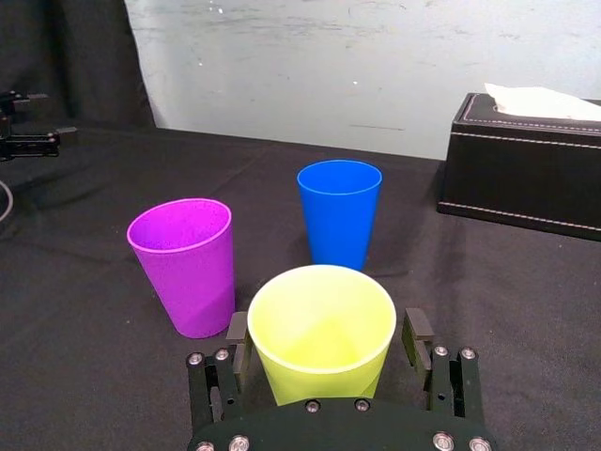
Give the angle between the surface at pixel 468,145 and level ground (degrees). About 88 degrees.
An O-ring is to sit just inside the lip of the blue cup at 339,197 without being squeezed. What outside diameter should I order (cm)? About 6 cm.
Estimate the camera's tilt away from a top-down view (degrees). About 58 degrees.
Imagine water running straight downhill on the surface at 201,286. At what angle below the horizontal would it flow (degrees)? About 82 degrees.
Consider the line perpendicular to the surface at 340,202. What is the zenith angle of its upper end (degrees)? About 86 degrees.
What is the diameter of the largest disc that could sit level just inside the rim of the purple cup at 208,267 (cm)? About 6 cm.
